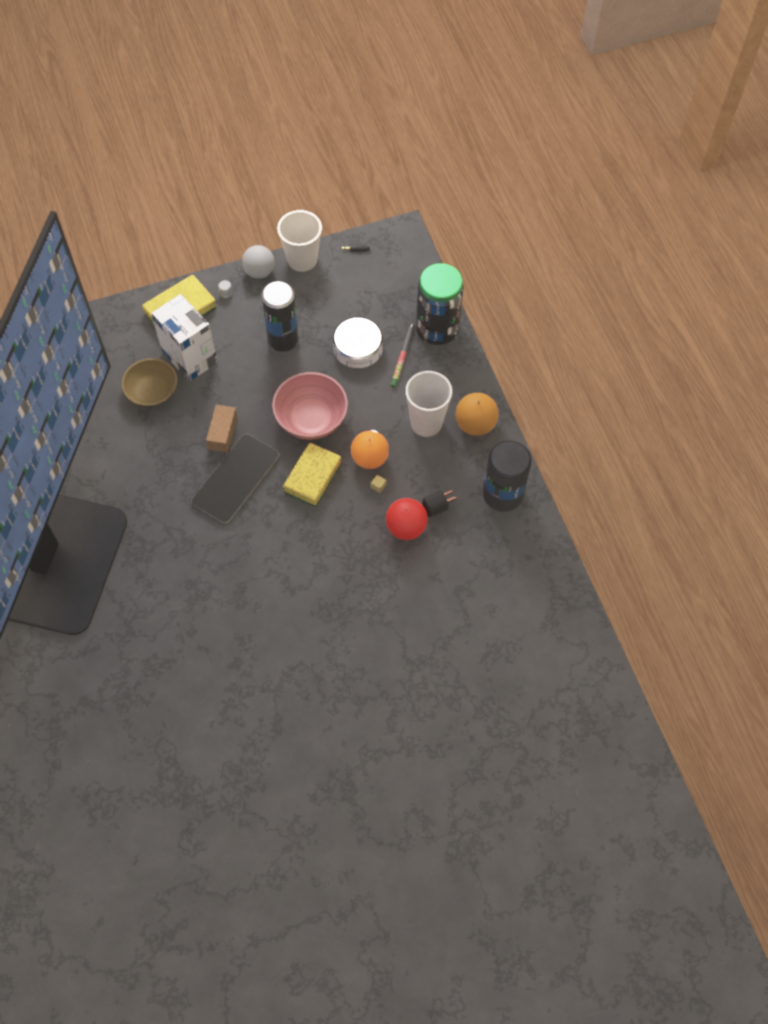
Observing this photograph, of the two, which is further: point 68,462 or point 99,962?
point 68,462

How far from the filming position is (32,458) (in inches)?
67.92

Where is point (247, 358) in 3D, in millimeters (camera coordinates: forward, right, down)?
(2097, -233, -262)

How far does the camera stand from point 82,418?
1884 millimetres

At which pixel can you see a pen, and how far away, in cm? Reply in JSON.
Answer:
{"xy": [402, 356], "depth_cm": 209.0}

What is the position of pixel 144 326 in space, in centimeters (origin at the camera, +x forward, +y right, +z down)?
(212.5, -41.4, -32.1)

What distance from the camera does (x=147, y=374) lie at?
2075 mm

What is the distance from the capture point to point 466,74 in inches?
128.75

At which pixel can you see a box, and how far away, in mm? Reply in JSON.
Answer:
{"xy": [185, 337], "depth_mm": 1978}

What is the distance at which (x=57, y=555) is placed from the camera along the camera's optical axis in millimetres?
1922

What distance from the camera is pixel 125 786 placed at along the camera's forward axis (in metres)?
1.773

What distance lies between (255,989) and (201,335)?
3.278ft

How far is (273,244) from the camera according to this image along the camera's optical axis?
9.900 ft

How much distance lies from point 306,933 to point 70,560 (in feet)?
2.210

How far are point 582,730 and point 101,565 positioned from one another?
778 millimetres

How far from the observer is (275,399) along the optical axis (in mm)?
2012

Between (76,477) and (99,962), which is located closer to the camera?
(99,962)

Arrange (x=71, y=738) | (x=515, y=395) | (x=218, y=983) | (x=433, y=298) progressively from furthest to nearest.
(x=515, y=395)
(x=433, y=298)
(x=71, y=738)
(x=218, y=983)

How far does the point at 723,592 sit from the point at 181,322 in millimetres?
1315
